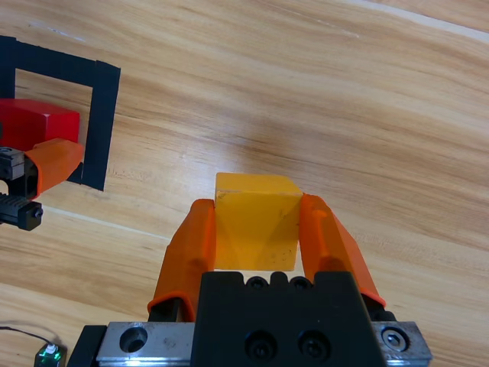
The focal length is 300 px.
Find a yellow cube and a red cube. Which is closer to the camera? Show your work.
Yellow cube: at (257, 206), depth ≈ 13.7 cm
Red cube: at (31, 122), depth ≈ 20.0 cm
Depths: 13.7 < 20.0
Answer: yellow cube
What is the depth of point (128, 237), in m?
0.27
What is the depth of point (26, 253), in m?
0.28
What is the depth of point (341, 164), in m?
0.24
